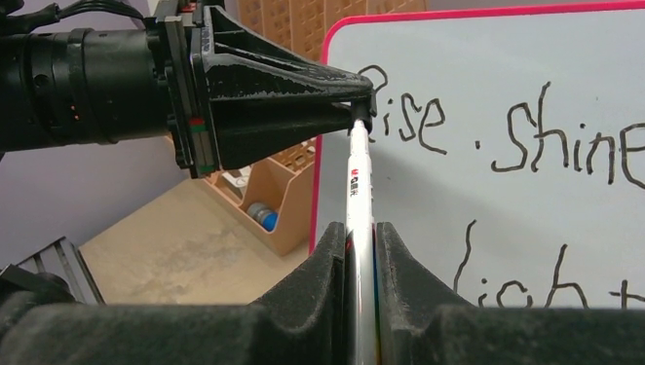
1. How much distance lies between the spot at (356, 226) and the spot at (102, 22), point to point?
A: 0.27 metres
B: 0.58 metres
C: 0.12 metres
B
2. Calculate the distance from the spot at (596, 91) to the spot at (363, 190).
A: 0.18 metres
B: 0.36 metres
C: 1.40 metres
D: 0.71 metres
A
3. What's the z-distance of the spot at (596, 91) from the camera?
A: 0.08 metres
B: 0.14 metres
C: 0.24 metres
C
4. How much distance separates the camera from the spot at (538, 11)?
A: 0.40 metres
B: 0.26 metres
B
